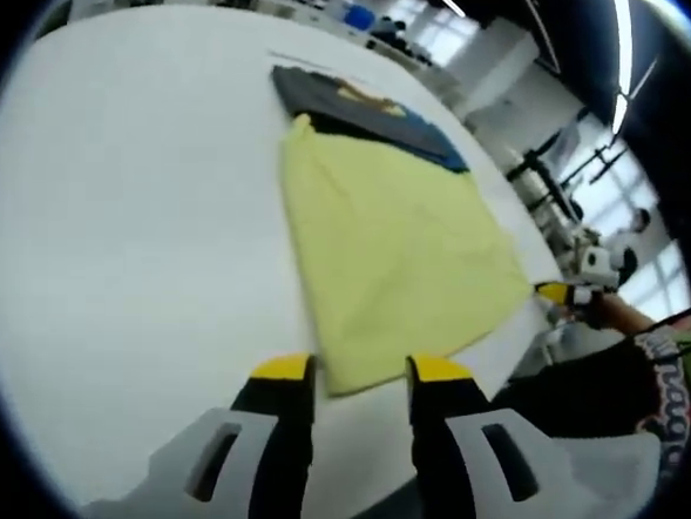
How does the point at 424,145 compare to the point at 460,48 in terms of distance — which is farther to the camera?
the point at 460,48

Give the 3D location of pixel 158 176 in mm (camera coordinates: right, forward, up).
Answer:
(-126, 125, 53)

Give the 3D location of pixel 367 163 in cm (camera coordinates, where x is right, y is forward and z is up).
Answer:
(2.2, 24.4, 9.9)

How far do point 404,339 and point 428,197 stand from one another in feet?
0.596

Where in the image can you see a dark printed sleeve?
(630, 382)

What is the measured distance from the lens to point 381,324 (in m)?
0.157

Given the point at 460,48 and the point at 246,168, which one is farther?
the point at 460,48

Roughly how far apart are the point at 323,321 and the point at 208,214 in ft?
0.310

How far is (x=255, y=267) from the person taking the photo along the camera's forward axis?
13.5 centimetres

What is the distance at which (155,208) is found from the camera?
116 mm

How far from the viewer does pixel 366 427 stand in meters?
0.119

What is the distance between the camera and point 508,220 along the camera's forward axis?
42.9cm

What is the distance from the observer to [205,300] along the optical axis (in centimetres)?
11.2

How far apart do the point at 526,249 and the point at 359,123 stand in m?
0.401

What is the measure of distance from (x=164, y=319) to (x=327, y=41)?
2.796 feet

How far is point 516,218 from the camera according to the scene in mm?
479

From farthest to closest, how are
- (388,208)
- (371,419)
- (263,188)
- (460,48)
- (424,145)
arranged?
(460,48) > (424,145) > (388,208) > (263,188) > (371,419)

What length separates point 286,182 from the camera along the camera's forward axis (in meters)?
0.177
